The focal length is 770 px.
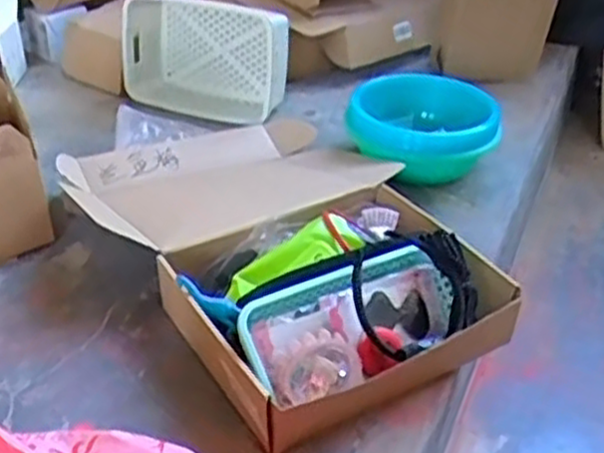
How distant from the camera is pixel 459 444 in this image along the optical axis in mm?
1055

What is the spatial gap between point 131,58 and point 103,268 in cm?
59.4

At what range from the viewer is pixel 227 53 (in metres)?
1.48

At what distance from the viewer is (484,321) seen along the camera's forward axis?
832 millimetres

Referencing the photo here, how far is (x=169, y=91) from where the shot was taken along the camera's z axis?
1.53 meters

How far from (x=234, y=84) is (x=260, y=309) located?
783mm

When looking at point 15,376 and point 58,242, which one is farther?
point 58,242

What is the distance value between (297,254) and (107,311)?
9.82 inches

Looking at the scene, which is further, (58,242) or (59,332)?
(58,242)

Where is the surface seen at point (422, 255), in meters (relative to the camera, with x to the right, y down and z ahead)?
(0.137, 0.034, 0.888)

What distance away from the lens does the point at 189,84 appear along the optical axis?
1532 millimetres

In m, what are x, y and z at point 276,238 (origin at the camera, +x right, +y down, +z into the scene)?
(-0.033, 0.016, 1.017)

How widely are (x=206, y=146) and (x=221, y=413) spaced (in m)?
0.57

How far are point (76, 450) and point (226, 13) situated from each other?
101.7cm

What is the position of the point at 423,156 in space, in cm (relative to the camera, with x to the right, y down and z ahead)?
(18.6, -10.8, 119.9)

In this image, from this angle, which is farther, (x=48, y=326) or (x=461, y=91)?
(x=461, y=91)

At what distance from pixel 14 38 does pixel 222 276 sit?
920mm

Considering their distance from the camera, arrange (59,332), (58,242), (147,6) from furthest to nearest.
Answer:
(147,6), (58,242), (59,332)

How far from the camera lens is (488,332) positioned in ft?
2.76

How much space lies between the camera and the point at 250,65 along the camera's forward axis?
1.46m

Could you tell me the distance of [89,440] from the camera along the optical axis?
624 millimetres

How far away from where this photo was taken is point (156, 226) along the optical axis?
1.16 meters

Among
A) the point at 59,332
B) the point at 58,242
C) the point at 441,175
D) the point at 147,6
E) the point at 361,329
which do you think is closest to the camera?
the point at 361,329
